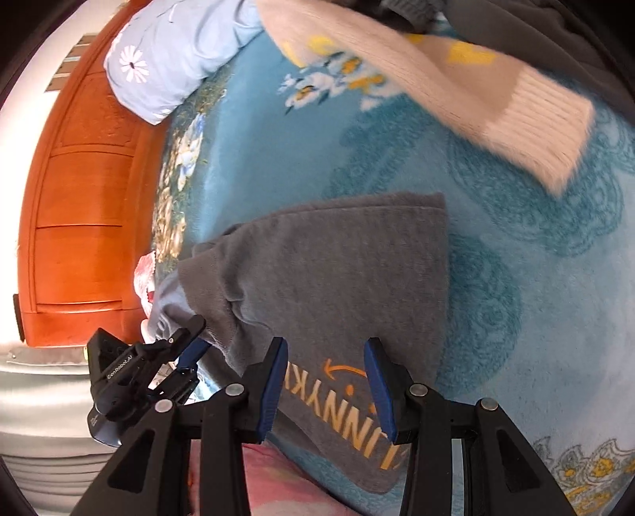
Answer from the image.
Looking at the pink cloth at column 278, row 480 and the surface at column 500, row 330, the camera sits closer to the surface at column 500, row 330.
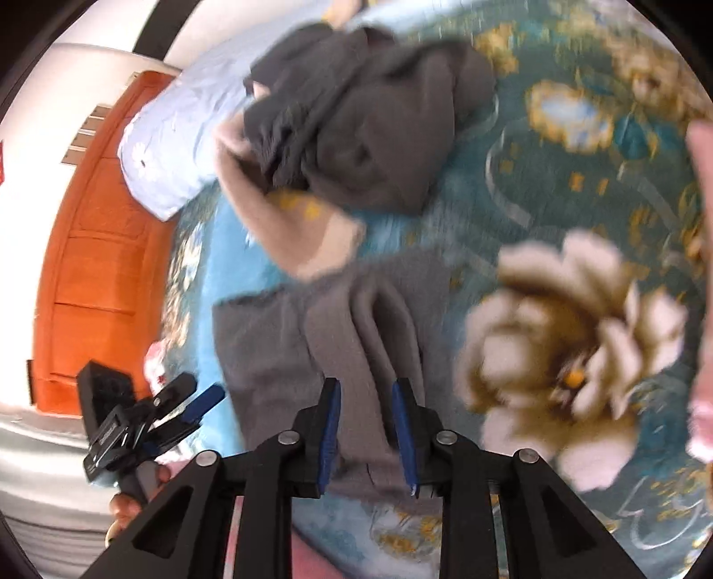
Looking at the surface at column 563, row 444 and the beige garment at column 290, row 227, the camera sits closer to the surface at column 563, row 444.
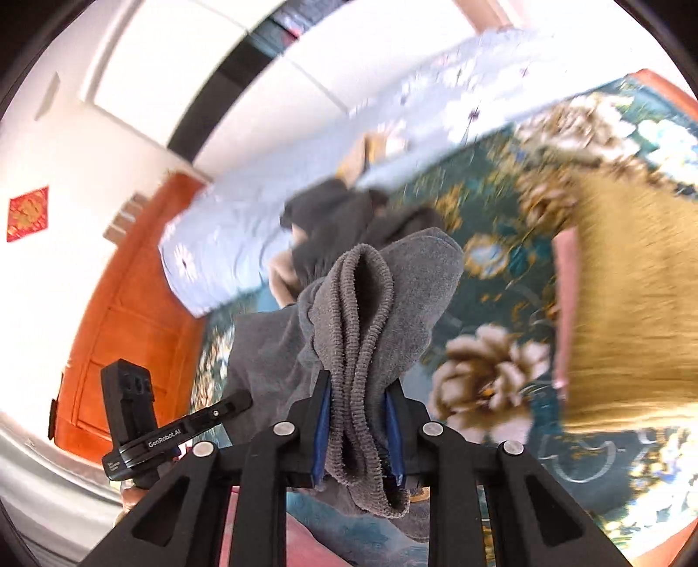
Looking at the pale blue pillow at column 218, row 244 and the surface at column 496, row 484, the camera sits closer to the surface at column 496, row 484.
